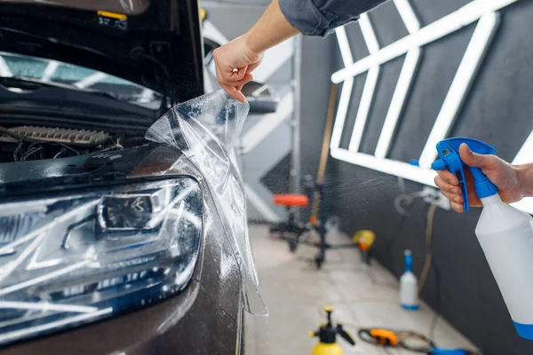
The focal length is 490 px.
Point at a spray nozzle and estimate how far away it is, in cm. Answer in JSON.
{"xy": [458, 165], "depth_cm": 91.0}
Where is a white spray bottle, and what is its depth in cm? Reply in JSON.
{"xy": [409, 285], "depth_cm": 218.6}
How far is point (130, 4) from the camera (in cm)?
121.8
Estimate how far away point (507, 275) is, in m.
0.90
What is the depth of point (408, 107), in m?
1.61
